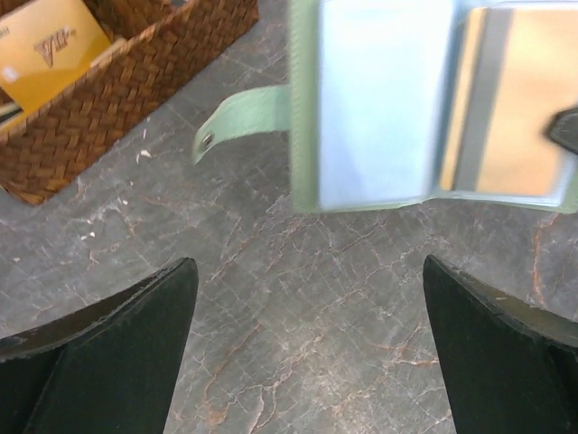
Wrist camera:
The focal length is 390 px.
If I'm looking through this camera, how far away is the spot at [137, 213], in inches? Just the number. 12
Find the distance between the spot at [236, 400] and the camera. [inches] Just the number. 10
How far is the spot at [137, 213] away from the spot at [212, 317], in inches? Just the number. 4
Along the camera's depth axis, how much farther is the spot at [212, 317] than the spot at [551, 368], in inches? Just the number. 9
From where this photo was taken, how far away is the spot at [513, 334], in inches? Just the number. 3
Guess how far the spot at [511, 159] is from the lens. [inches] Just the number. 7
